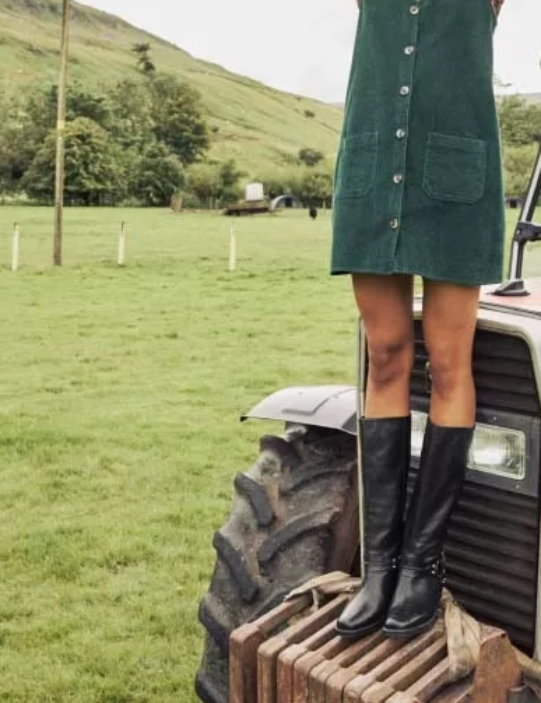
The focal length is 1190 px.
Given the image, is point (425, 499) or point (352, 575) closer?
point (425, 499)

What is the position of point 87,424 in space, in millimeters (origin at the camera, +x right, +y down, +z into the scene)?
(-1472, 576, 9677)

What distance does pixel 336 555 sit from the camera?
349 centimetres

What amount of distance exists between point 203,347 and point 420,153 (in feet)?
36.8

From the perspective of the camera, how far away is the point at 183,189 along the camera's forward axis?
53.4 meters

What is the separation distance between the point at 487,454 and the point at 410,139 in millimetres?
813

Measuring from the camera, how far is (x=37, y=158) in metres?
55.2

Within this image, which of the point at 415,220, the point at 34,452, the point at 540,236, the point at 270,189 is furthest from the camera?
the point at 270,189

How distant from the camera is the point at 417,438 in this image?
125 inches

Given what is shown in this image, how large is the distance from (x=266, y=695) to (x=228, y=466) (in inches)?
212

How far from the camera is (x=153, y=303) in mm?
18143

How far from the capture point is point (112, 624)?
5.53m

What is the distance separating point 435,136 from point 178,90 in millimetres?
78078

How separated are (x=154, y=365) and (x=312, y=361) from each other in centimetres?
171

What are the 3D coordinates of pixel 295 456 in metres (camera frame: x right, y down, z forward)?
(0.08, 0.32, 3.71)

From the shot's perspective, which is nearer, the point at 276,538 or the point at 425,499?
the point at 425,499

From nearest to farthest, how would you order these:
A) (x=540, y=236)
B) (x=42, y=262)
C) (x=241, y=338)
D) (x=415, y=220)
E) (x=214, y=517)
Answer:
(x=415, y=220) < (x=540, y=236) < (x=214, y=517) < (x=241, y=338) < (x=42, y=262)

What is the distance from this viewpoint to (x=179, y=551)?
6.52 metres

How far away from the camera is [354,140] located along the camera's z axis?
111 inches

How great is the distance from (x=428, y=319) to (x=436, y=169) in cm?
37

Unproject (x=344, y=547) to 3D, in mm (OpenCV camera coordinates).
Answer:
(217, 567, 3521)

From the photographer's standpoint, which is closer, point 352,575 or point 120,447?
point 352,575

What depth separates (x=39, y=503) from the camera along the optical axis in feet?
24.6
